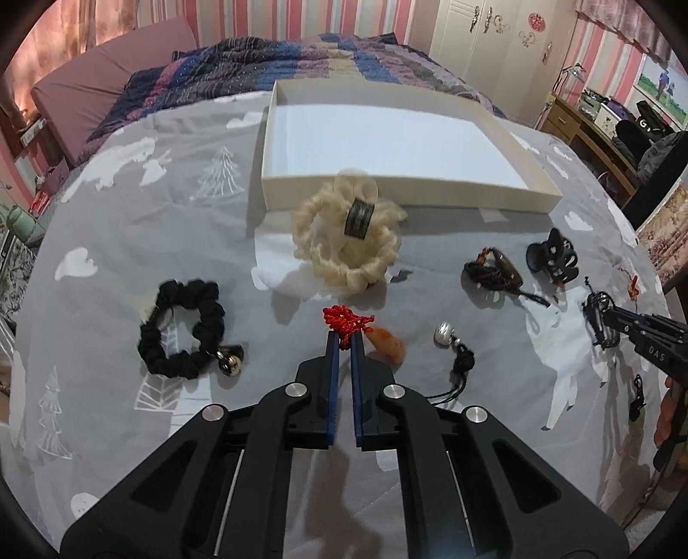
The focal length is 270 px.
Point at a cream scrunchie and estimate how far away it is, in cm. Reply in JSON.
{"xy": [352, 262], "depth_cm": 17.8}
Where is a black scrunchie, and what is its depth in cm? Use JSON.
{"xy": [199, 296], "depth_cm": 14.6}
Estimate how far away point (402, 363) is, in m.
0.152
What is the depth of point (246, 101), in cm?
31.6
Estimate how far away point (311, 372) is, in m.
0.087
